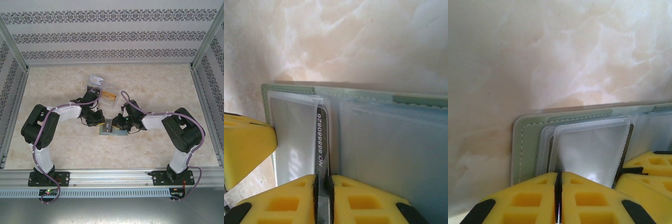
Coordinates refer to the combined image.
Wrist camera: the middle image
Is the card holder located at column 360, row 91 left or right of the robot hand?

right

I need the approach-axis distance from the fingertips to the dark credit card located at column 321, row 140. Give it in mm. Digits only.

8

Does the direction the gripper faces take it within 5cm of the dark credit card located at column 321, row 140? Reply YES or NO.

YES

